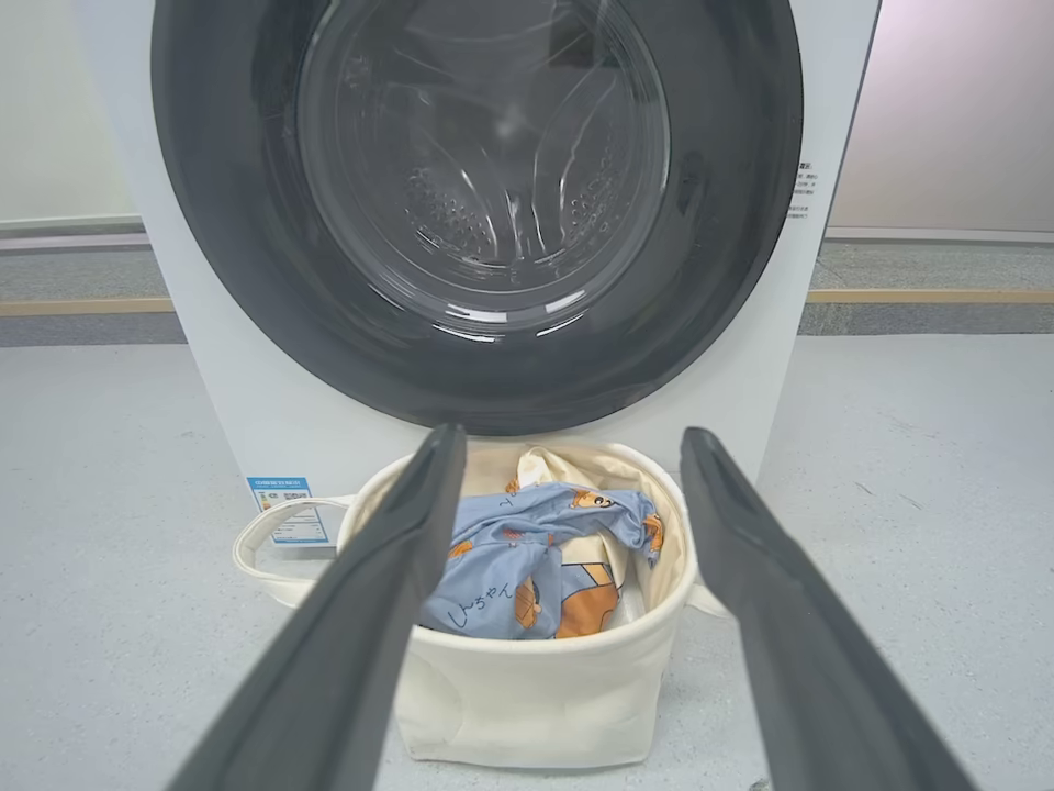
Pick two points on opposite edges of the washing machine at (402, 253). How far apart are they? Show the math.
Physical size ≈ 59.7 cm
Edges: (155, 253), (816, 253)
Size in pixels = 816 - 155 = 661 px
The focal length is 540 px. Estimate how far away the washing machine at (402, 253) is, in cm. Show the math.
Distance from the camera = focal length × physical size / size in pixels = 540 × 59.7 / 661 = 48.8 cm
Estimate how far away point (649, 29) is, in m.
0.39
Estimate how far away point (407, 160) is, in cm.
47.1
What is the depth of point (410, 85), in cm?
43.6
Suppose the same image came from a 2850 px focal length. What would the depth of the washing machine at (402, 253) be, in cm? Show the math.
Distance from the camera = focal length × physical size / size in pixels = 2850 × 59.7 / 661 = 257.4 cm
